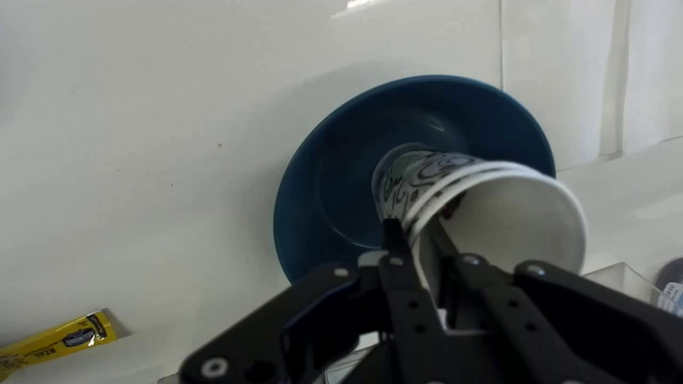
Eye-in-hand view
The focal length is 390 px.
Determine whether the cups @ x=512, y=218 is located at a distance greater than 40 centimeters from the camera. Yes or no?
No.

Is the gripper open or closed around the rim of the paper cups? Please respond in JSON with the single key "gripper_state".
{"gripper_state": "closed"}

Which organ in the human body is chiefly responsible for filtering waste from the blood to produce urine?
The kidney

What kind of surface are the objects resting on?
They are resting on a smooth, white surface.

How far are the spot at pixel x=123, y=304 and the spot at pixel x=626, y=162 from each other (centimeters)? Roughly is fine.
Around 43 centimeters.

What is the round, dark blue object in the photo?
It appears to be a shallow bowl or plate.

If I'm looking through this camera, how far away is the yellow packet @ x=59, y=342 (centimeters)? Roughly is fine.
Around 31 centimeters.

